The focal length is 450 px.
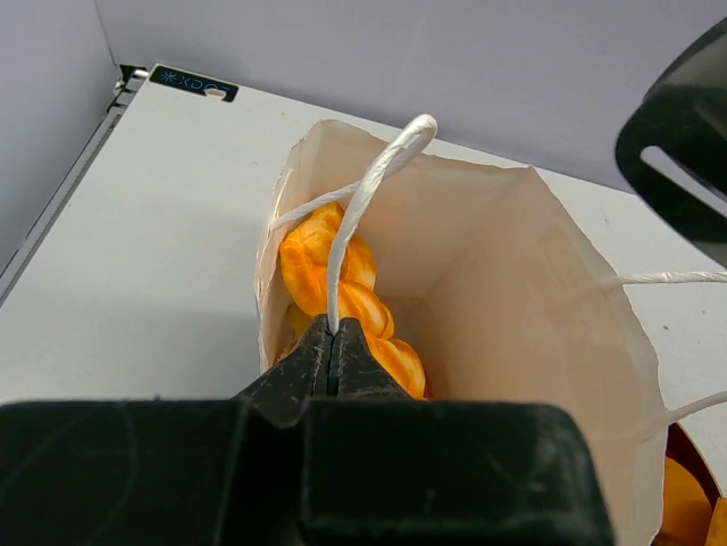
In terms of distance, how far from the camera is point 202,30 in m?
0.547

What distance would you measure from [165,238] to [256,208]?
10.4cm

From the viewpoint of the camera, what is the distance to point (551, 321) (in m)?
0.242

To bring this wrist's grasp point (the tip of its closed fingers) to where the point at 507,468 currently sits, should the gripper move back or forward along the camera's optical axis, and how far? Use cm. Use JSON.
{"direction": "back", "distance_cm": 11.7}

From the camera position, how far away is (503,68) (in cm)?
53.4

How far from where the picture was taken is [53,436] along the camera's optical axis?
0.111 feet

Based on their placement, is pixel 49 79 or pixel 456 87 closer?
pixel 49 79

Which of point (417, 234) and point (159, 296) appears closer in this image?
point (417, 234)

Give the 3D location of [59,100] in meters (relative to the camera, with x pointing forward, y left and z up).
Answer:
(0.498, 0.334, 0.199)

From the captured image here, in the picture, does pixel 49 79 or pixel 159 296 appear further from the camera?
pixel 49 79

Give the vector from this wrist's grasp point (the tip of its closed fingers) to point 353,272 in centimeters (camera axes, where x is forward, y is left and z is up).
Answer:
(13.4, -0.5, 2.0)

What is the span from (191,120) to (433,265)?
401 millimetres

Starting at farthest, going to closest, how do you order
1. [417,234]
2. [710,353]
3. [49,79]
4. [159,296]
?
[710,353] > [49,79] > [159,296] > [417,234]

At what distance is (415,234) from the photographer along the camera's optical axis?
0.292 meters

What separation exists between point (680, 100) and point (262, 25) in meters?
0.535

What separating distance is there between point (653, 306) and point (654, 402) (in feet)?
1.481

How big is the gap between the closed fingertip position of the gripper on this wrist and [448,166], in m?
0.129

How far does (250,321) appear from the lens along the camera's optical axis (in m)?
0.446

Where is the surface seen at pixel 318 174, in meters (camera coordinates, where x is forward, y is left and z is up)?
(0.250, 0.020, 0.058)

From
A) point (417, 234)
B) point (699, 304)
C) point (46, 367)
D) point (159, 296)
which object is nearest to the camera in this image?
point (417, 234)

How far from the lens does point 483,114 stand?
591 millimetres

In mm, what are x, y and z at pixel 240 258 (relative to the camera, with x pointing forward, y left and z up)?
(478, 123, 20)

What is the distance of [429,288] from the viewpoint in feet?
1.162

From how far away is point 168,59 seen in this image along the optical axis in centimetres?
58.8

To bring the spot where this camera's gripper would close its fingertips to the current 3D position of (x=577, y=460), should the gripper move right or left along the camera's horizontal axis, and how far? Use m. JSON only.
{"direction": "right", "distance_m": 0.022}

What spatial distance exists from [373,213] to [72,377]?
311mm

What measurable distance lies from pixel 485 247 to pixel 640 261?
0.432m
